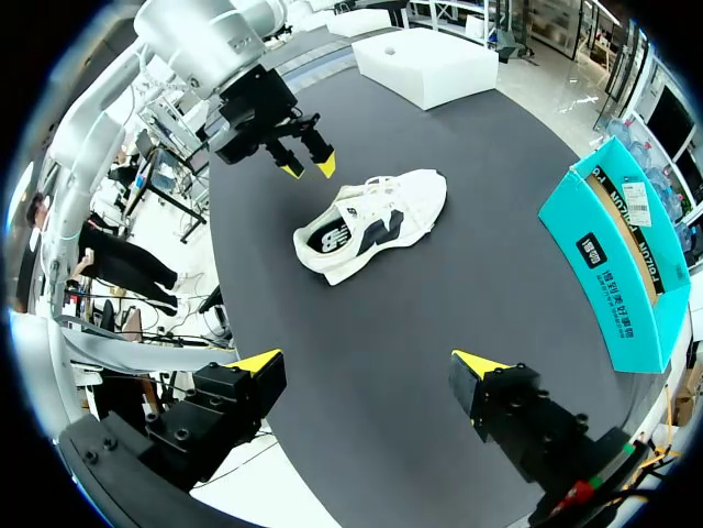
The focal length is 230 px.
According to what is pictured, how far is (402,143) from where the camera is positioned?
1.568ft

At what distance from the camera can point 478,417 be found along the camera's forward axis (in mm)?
71

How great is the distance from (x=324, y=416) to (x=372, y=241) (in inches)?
12.67

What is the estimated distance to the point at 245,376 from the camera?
2.80 inches

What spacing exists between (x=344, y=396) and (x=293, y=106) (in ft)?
1.458

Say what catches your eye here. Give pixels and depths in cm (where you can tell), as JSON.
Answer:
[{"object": "sneaker", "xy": [372, 218], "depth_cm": 33.9}, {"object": "teal shoebox", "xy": [626, 259]}]

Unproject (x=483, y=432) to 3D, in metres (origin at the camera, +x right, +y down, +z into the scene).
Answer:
(0.045, 0.063, 0.065)

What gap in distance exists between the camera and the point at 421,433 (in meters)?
0.312

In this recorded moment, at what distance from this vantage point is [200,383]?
0.061 meters

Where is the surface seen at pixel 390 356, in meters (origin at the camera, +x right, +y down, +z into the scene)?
(0.037, 0.142, 0.361)

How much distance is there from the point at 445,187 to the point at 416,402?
0.370 m

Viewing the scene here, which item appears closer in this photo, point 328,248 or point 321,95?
point 328,248

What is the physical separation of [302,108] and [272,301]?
0.643m

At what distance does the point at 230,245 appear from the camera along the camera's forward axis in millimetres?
511

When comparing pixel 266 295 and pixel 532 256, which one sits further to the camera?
pixel 266 295

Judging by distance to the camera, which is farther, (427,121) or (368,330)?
(427,121)

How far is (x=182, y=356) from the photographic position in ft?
1.992

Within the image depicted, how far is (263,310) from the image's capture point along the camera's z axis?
43.8 cm
